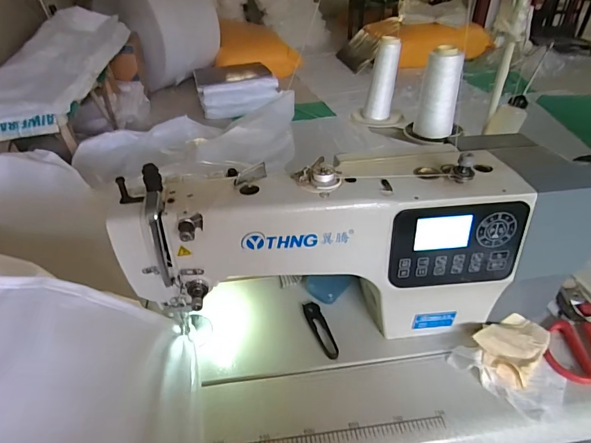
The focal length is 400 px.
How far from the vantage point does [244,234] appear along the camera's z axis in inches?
16.92

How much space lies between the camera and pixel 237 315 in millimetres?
593

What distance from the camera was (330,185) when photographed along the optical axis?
0.449 m

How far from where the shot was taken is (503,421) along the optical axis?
47.6cm

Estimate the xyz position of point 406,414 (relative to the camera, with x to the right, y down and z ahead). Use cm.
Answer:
(12.8, 22.5, 47.3)

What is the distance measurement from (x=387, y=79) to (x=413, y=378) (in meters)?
0.622

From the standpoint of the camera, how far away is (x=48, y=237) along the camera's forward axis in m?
0.954

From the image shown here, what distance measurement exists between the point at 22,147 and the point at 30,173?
903 millimetres

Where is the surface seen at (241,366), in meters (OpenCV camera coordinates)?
(-0.074, 0.196, 0.541)

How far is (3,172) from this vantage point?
1286 mm

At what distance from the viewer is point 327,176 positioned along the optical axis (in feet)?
1.463

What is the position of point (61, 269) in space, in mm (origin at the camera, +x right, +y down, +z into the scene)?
(-582, 119, 974)

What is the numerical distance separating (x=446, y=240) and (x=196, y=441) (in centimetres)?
35.5

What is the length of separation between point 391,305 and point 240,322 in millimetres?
217

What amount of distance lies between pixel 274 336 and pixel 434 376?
213 millimetres

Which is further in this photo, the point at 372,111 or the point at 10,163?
the point at 10,163

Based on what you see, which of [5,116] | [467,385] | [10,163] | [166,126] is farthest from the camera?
[166,126]

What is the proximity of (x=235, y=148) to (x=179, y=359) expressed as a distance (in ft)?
4.741

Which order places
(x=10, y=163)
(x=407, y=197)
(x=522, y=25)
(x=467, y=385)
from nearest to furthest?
1. (x=407, y=197)
2. (x=467, y=385)
3. (x=522, y=25)
4. (x=10, y=163)

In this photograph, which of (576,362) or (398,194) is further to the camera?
(576,362)

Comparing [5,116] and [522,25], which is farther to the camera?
[5,116]

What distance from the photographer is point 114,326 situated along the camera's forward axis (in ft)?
1.564

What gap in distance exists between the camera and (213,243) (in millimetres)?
428
